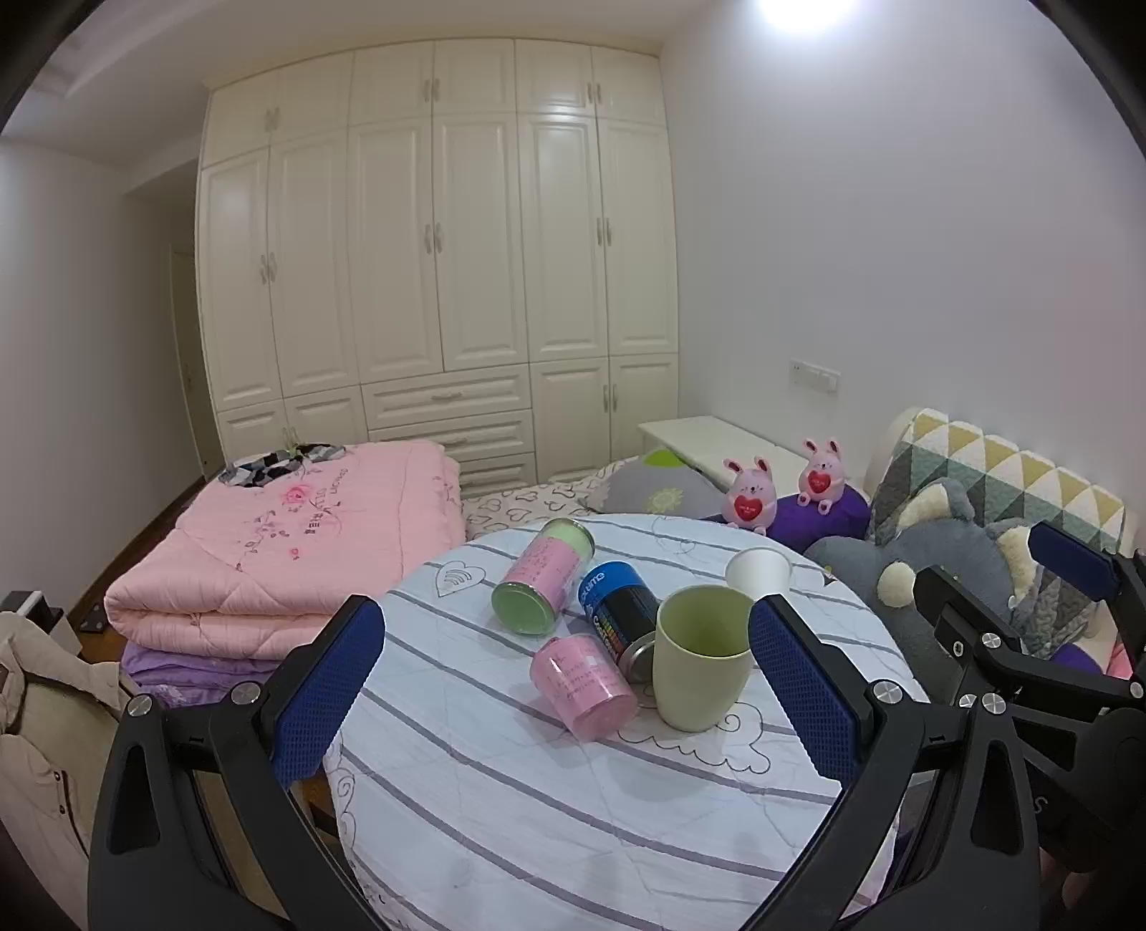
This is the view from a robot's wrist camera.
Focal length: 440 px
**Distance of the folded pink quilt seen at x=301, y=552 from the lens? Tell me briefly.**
Maybe 0.841 metres.

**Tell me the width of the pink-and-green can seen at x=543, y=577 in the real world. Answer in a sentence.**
That'd be about 0.059 metres.

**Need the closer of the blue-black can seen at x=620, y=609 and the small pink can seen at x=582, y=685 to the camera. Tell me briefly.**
Closer: the small pink can

